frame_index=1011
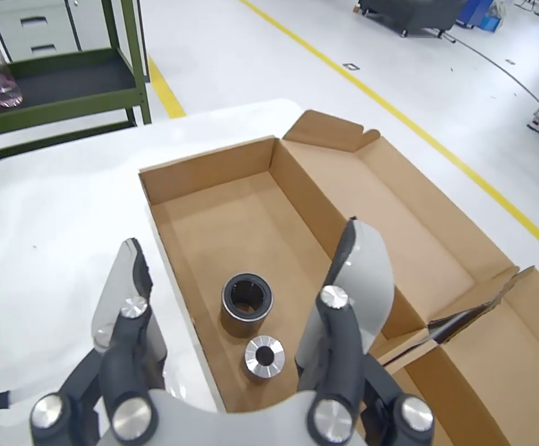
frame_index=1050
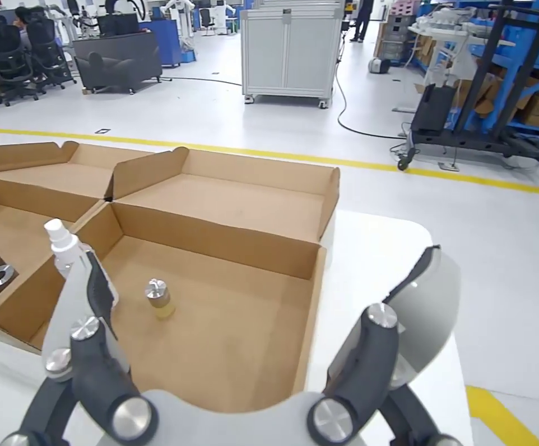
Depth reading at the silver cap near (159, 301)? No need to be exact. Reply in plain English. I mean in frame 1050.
Estimated at 29 centimeters.
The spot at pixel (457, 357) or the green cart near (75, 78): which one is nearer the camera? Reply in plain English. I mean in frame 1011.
Closer: the spot at pixel (457, 357)
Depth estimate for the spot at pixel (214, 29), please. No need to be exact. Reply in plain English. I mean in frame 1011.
Around 251 centimeters.
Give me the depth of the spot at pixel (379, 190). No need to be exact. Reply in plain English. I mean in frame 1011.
It's about 47 centimeters away.
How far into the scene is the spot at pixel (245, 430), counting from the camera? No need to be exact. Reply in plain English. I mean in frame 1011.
Roughly 5 centimeters.
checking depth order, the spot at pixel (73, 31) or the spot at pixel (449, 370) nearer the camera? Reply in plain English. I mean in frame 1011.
The spot at pixel (449, 370), by the look of it.
